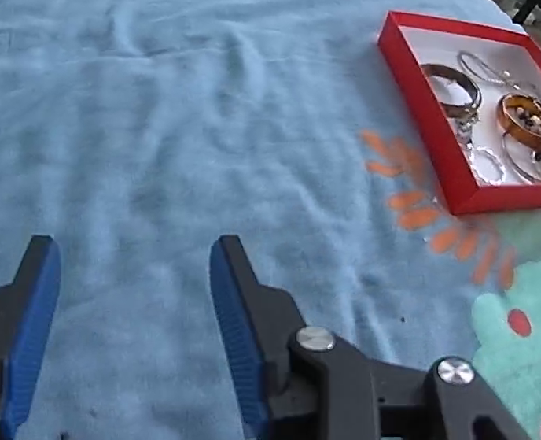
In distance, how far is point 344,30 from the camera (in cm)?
45.1

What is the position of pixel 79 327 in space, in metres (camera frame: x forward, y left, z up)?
(0.234, 0.096, -0.059)

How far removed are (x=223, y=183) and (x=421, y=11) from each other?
368 millimetres

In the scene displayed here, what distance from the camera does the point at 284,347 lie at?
0.087 meters

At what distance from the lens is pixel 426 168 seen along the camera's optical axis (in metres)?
0.360

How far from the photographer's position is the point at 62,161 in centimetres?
28.1

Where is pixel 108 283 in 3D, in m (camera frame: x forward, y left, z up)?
(0.252, 0.086, -0.036)

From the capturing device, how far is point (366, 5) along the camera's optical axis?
490mm

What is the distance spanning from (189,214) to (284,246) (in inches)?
2.35

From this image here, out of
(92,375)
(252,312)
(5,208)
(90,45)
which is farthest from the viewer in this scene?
(90,45)

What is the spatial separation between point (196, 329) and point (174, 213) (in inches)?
2.86

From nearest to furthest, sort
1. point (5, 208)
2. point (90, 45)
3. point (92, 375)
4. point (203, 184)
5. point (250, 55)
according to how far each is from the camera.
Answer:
1. point (92, 375)
2. point (5, 208)
3. point (203, 184)
4. point (90, 45)
5. point (250, 55)

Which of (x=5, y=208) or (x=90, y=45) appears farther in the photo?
(x=90, y=45)

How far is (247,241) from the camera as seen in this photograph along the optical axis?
28.5 cm

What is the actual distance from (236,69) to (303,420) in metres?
0.325

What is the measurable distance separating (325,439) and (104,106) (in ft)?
0.963

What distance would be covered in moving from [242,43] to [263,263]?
20.0 centimetres

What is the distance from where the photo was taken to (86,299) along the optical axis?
0.243 meters

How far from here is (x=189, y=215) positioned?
0.935 ft

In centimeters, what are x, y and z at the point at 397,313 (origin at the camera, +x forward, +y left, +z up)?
(28.9, -8.0, -5.9)

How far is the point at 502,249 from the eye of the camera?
0.339m

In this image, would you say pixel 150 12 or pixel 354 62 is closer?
pixel 150 12
